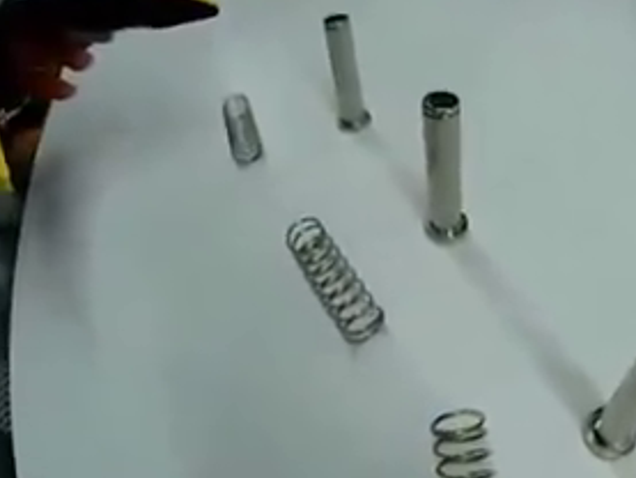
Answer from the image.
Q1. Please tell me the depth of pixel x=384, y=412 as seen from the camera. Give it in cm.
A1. roughly 14.0 cm

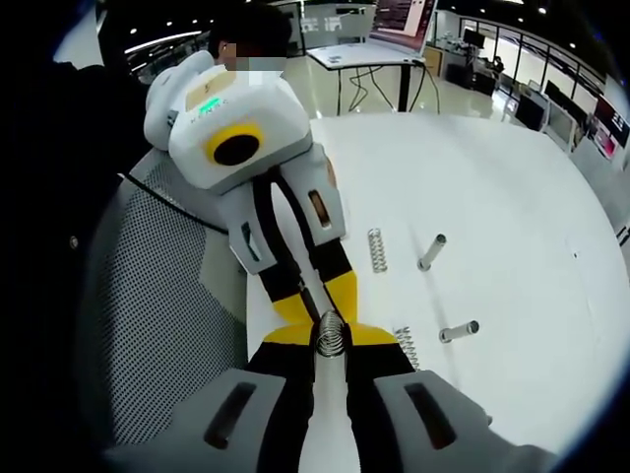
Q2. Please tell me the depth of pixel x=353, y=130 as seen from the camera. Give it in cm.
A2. roughly 40.8 cm

